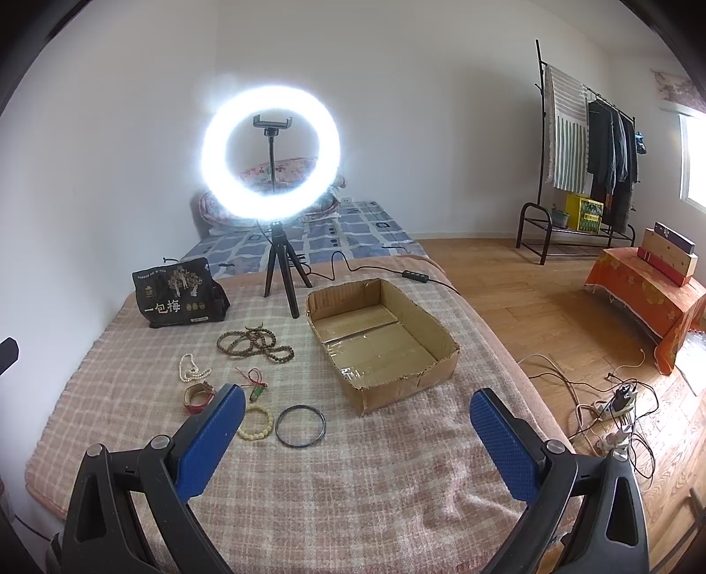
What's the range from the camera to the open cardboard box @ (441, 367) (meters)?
0.348 metres
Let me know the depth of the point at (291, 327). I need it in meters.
0.534 metres
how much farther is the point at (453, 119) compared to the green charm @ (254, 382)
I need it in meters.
1.054 metres
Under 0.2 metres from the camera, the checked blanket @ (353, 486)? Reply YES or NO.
NO
